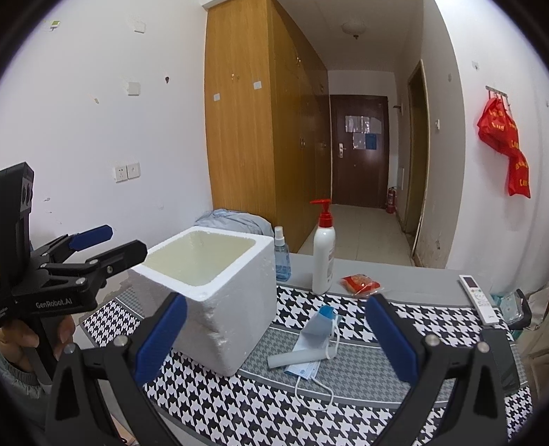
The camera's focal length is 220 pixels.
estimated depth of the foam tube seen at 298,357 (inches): 10.7
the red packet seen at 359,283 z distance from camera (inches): 16.7
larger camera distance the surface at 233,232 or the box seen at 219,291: surface at 233,232
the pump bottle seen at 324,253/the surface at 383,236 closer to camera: pump bottle seen at 324,253
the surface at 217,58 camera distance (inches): 52.3
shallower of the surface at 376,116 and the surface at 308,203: surface at 308,203
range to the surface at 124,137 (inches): 37.5
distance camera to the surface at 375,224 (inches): 113.2
